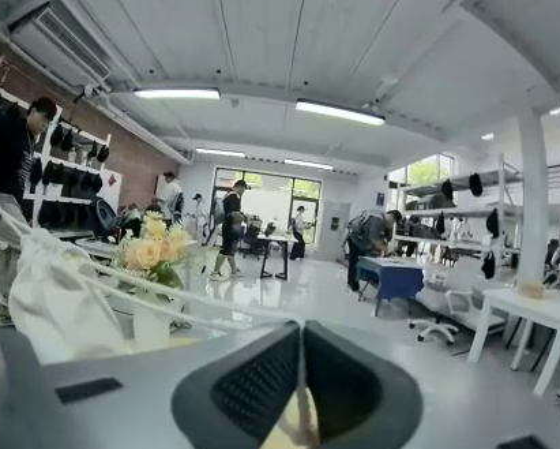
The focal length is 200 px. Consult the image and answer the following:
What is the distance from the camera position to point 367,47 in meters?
1.568

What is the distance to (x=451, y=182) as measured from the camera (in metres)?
2.063

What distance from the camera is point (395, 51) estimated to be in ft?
4.900

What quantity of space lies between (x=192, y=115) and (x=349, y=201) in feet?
13.619

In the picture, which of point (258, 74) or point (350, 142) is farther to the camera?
point (350, 142)

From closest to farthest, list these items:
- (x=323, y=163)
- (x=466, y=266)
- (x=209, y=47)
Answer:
1. (x=466, y=266)
2. (x=209, y=47)
3. (x=323, y=163)

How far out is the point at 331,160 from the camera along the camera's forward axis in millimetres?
4583

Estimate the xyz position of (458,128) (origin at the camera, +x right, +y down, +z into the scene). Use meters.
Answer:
(2.793, -1.545, 2.348)

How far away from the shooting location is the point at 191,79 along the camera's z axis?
2.559m

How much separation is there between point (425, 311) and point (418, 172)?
4.303 metres

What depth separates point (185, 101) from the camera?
3.196 meters

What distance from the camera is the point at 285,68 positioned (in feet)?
7.163

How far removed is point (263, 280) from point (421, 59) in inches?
154.63

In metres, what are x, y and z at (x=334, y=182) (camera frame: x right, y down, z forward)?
(1.395, -1.098, 5.090)

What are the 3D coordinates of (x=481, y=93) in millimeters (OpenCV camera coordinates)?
(2403, -1631, 1518)

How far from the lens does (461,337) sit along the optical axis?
153.8 centimetres

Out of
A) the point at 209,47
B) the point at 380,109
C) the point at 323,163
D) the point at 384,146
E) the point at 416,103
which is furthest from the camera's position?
the point at 323,163

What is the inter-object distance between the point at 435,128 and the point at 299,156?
9.929 ft

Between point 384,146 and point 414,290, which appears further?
point 384,146

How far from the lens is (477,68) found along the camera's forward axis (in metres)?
1.234

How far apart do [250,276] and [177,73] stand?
350.5 cm

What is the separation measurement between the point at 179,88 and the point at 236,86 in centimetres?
78.4
